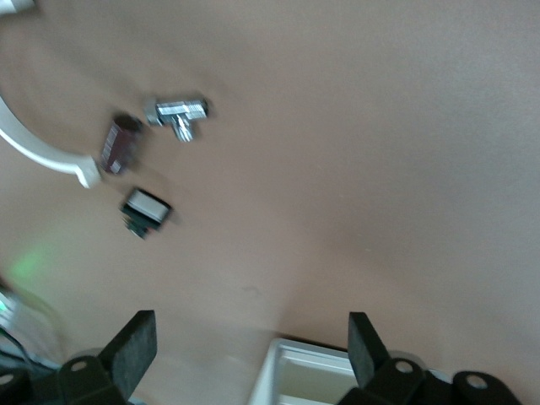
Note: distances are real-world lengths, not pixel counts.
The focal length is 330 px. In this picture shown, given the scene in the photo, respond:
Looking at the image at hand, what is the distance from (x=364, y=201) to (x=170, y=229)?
24.2 cm

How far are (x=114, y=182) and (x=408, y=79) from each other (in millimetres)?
332

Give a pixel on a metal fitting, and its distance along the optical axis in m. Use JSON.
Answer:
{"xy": [177, 114], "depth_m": 0.306}

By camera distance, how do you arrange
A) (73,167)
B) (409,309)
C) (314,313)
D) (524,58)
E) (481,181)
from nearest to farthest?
1. (524,58)
2. (481,181)
3. (73,167)
4. (409,309)
5. (314,313)

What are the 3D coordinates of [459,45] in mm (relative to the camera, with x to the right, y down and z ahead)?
(150, -129, 260)

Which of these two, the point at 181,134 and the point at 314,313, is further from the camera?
the point at 314,313

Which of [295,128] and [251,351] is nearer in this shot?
[295,128]

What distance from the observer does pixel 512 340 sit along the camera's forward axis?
0.459m

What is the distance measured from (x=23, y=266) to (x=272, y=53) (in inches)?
19.61

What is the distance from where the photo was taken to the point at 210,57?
290mm

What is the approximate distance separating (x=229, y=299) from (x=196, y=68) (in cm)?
32.4

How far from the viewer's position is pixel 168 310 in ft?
1.711

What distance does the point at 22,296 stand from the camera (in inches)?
21.78

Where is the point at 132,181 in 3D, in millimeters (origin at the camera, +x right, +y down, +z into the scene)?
(-164, -28, 381)

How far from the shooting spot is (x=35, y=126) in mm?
354

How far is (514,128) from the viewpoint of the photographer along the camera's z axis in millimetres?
292

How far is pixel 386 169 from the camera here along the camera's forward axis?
0.331 metres

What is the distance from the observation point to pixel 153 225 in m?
0.373
